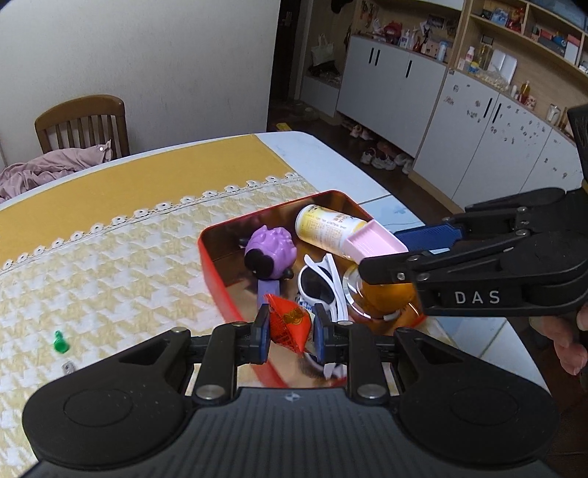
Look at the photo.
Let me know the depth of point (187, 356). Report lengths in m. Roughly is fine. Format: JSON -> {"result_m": 0.09}
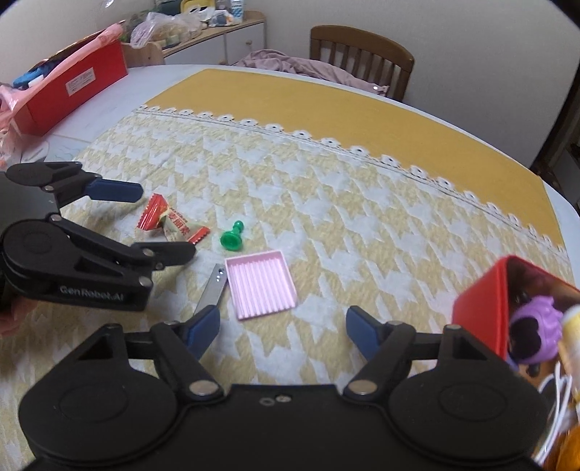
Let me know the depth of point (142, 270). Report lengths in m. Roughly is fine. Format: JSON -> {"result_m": 0.14}
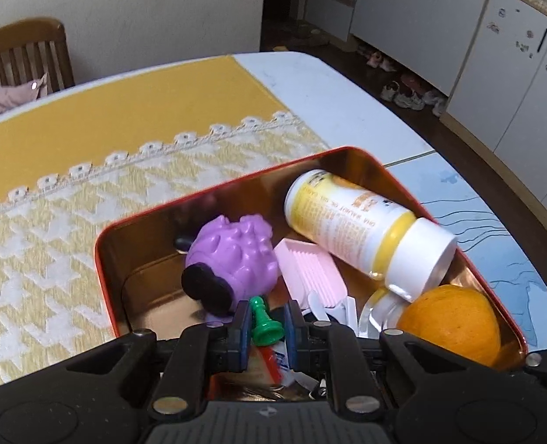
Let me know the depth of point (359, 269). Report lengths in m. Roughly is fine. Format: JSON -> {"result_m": 0.18}
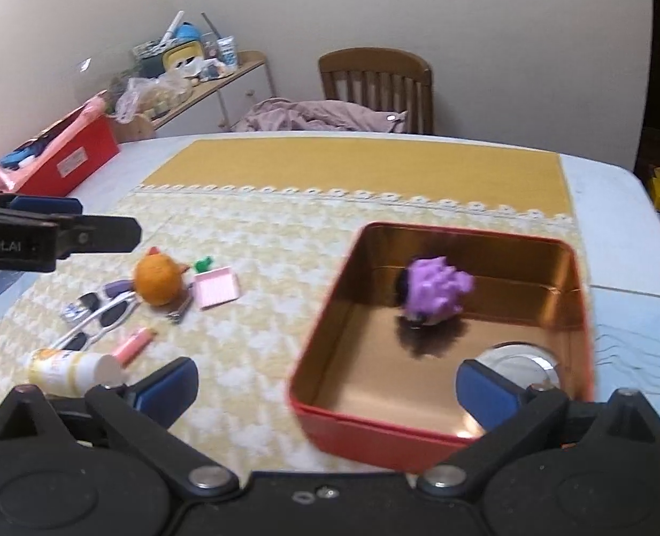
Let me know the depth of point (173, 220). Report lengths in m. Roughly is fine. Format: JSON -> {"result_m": 0.53}
